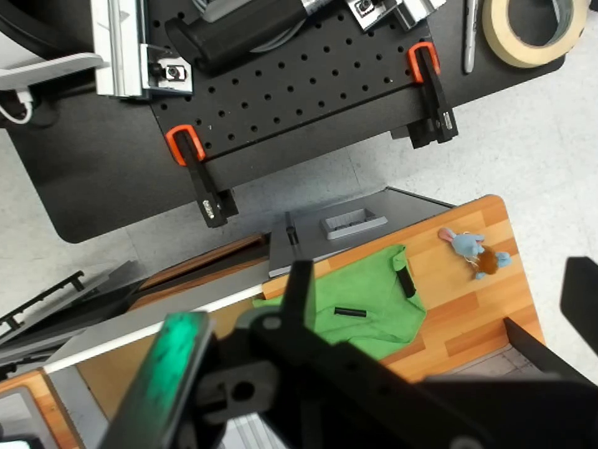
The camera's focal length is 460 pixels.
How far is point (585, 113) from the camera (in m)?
1.32
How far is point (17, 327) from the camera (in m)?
1.02
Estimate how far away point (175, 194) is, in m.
0.50
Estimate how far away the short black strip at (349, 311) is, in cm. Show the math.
Physical size ≈ 4.8 cm
Endpoints: (334, 310), (366, 314)
Apparent size = √((366 - 334)² + (314 - 310)²) = 32 px
Distance from the camera = focal length × physical size / apparent size = 460 × 4.8 / 32 = 69.0 cm
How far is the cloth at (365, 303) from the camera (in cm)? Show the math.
Physical size ≈ 14.8 cm
Endpoints: (348, 265), (388, 354)
Apparent size = √((388 - 348)² + (354 - 265)²) = 98 px
Distance from the camera = focal length × physical size / apparent size = 460 × 14.8 / 98 = 69.5 cm
